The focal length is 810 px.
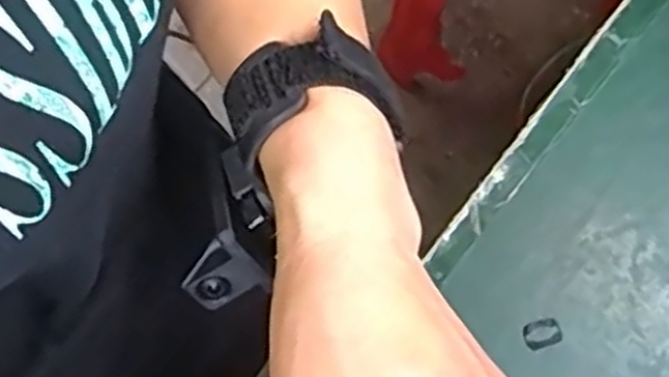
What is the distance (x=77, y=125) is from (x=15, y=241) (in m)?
0.038

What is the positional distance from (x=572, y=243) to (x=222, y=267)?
5.43 inches

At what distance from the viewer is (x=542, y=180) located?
327mm

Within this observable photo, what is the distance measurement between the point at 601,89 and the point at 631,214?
0.056 meters

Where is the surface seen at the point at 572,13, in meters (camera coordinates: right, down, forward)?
(0.329, -0.240, 1.122)

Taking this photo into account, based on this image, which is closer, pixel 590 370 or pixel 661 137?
pixel 590 370

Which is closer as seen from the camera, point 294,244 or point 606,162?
point 294,244

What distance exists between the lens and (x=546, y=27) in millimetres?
1138

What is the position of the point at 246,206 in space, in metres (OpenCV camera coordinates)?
(-0.030, 0.006, 0.282)

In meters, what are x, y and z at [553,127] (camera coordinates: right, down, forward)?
(0.092, -0.025, 0.336)

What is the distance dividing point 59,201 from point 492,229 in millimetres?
162

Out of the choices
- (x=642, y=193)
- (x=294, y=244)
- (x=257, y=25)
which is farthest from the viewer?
(x=642, y=193)

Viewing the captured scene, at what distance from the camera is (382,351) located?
205 mm

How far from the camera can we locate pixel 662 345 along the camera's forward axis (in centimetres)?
30.0

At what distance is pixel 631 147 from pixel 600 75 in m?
0.034

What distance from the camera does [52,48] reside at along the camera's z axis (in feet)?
0.734

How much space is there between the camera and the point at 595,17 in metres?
1.106

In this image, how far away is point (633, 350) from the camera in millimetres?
300

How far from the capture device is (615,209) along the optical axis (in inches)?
12.64

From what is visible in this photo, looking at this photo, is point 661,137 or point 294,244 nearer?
point 294,244

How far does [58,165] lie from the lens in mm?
240

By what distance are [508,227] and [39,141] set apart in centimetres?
17.7

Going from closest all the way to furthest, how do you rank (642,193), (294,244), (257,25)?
(294,244)
(257,25)
(642,193)
